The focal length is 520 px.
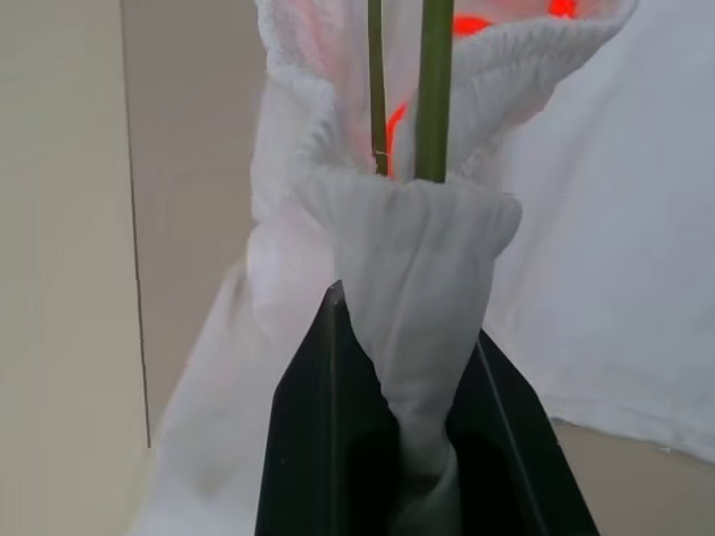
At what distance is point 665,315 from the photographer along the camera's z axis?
8.33 inches

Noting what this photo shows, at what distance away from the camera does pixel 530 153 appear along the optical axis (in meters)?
0.240

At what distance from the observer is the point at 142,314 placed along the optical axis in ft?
0.928

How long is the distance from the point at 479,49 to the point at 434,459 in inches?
2.19

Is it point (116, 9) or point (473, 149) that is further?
point (116, 9)

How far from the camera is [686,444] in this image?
0.200 meters

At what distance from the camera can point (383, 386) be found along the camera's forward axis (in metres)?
0.061

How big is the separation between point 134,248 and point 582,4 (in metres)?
0.270

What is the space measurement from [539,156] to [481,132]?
17.4 cm

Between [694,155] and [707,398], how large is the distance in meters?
0.100

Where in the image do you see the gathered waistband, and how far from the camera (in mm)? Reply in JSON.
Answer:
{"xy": [419, 247], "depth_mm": 58}

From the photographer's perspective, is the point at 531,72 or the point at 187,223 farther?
the point at 187,223

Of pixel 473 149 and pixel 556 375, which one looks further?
pixel 556 375

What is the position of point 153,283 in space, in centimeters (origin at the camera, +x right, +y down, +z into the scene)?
(-11.5, 0.8, 28.6)

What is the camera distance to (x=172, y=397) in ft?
0.837

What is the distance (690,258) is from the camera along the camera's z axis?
8.43 inches

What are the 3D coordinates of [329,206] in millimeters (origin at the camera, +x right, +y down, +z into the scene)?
(-3, -7, 61)

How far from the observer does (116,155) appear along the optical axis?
1.074 ft
